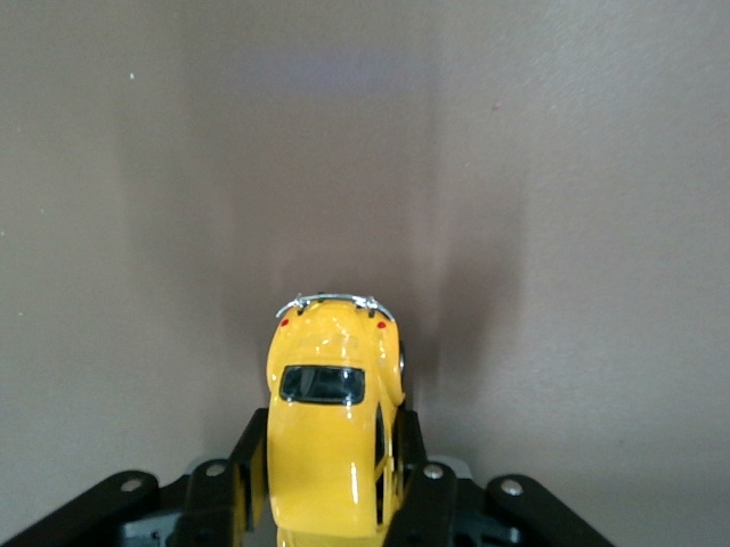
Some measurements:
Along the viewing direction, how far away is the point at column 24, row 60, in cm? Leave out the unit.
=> 16.5
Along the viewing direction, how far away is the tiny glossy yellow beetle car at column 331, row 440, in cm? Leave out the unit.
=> 13.1
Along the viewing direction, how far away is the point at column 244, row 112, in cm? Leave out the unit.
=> 15.3
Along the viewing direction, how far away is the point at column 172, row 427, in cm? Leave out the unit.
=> 18.4
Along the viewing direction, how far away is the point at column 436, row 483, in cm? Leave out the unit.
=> 11.0
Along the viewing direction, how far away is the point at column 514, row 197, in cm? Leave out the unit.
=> 14.1
